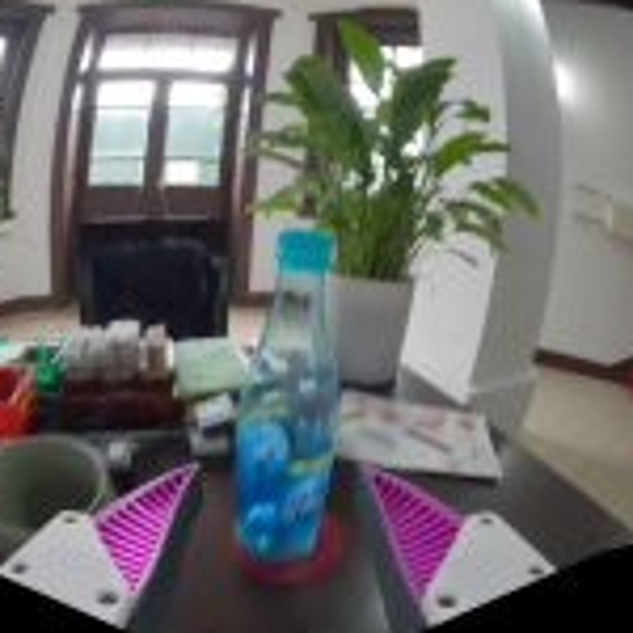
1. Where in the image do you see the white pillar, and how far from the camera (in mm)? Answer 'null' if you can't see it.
525,179, 1036 millimeters
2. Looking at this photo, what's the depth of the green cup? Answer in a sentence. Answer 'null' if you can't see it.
Seen from the camera, the green cup lies at a depth of 184 millimeters.
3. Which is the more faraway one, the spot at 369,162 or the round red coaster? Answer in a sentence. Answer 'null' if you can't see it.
Of the spot at 369,162 and the round red coaster, the more distant from the viewpoint is the spot at 369,162.
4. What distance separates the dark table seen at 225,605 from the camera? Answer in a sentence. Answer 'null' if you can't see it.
The dark table seen at 225,605 appears at a camera distance of 186 millimeters.
